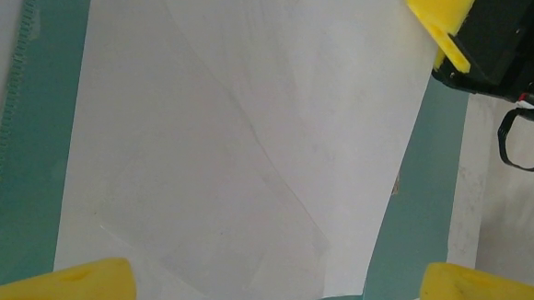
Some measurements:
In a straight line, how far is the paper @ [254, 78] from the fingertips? 11.7 centimetres
